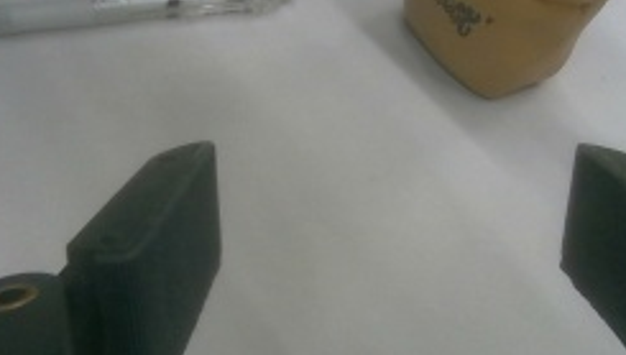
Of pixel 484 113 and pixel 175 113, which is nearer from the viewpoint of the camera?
pixel 175 113

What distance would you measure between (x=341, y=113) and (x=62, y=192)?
0.109 m

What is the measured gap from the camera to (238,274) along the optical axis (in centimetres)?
18.2

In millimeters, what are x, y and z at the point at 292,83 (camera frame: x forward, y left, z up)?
(238, 8, 41)

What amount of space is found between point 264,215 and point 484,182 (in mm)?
93

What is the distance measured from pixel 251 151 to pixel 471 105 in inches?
4.24

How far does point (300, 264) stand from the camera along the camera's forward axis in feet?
0.616

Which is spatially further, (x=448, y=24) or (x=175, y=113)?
(x=448, y=24)

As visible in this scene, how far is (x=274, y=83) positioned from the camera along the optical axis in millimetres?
235

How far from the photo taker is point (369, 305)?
184mm

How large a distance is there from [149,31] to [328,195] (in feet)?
0.353

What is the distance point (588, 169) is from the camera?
0.093 meters

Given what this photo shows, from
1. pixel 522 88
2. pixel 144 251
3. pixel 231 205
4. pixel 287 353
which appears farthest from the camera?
pixel 522 88

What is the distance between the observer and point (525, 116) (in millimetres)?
257

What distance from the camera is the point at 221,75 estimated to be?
9.11 inches

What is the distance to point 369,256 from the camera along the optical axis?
195 mm

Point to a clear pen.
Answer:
(118, 8)

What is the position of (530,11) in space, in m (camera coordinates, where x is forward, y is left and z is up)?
(0.217, -0.088, 0.068)
